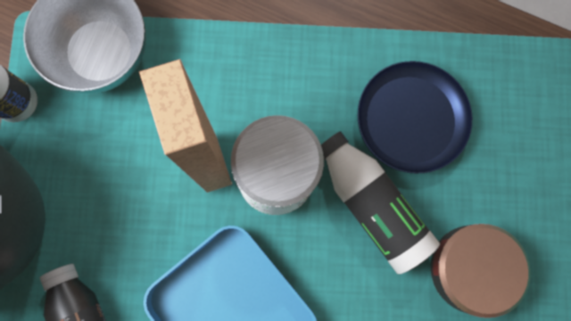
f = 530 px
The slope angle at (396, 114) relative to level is 0°.
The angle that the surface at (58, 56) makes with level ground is 43°.
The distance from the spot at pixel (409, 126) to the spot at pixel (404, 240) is 13 cm.
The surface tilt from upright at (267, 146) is 90°.
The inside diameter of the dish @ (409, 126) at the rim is 11 cm.
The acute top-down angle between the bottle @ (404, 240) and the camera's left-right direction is 54°.
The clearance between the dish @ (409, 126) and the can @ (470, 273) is 6 cm.
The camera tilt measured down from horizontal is 80°.
